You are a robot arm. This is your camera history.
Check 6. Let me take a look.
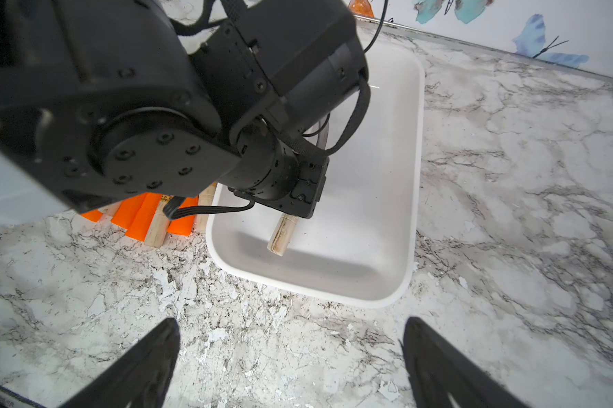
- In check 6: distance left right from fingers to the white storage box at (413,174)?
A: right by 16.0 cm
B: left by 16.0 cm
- A
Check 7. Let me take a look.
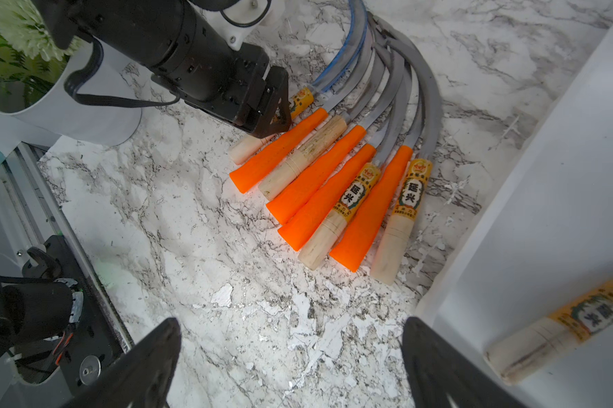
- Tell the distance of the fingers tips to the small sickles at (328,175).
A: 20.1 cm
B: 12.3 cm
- A
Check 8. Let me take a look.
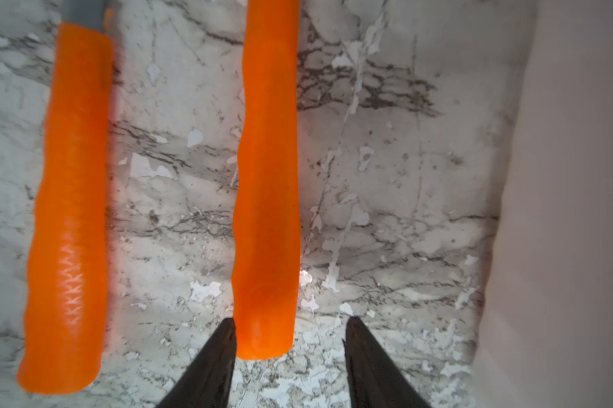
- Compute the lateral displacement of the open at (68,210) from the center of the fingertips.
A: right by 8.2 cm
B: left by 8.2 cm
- B
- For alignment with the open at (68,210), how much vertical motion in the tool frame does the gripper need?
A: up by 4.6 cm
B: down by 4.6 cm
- A
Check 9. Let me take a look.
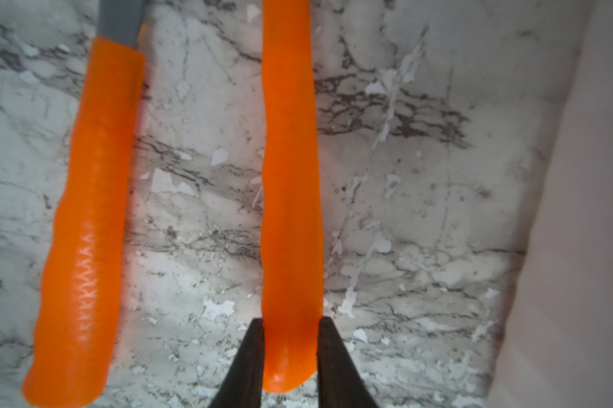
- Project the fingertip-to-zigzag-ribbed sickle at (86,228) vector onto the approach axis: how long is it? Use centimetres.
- 0.8 cm
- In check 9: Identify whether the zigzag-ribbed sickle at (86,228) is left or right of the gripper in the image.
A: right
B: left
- B
